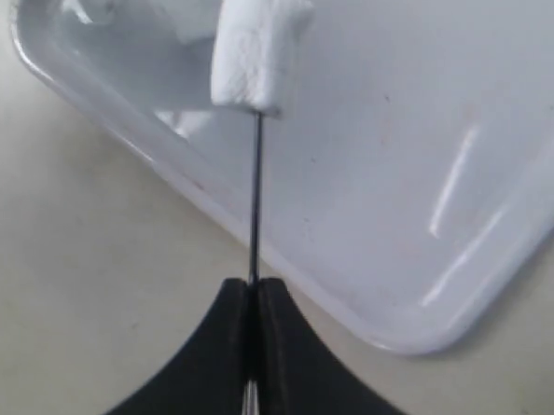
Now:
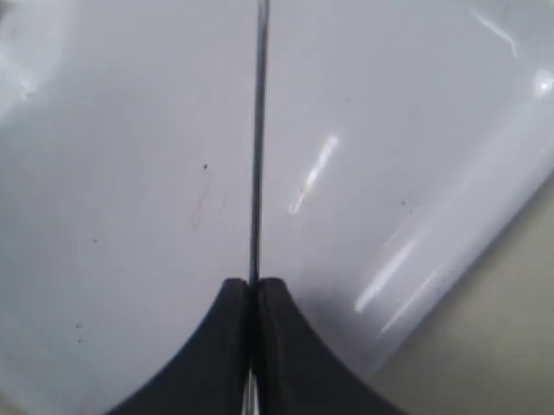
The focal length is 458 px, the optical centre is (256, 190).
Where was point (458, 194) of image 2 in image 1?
out of view
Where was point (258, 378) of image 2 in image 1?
on the gripper
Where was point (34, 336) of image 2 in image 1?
[283, 225]
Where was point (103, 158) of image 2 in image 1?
[321, 103]
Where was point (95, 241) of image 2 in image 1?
[319, 159]
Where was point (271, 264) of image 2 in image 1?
[449, 168]
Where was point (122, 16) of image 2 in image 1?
[329, 8]
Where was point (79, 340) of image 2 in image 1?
[312, 227]
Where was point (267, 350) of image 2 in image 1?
on the gripper
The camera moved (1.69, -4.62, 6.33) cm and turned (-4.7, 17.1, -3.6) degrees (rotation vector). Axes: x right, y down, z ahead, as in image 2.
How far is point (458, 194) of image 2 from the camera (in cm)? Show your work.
In image 1: out of view, so can't triangulate
Estimated depth ≈ 14.1 cm
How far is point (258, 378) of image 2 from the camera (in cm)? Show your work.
In image 1: it moves with the camera, so can't triangulate
Estimated depth ≈ 10.4 cm
